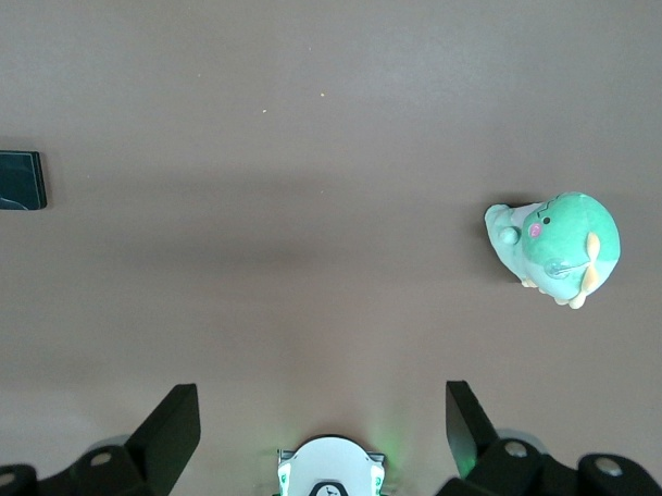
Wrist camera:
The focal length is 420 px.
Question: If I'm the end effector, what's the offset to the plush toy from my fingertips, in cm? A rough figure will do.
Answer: 24 cm right, 2 cm up, 29 cm forward

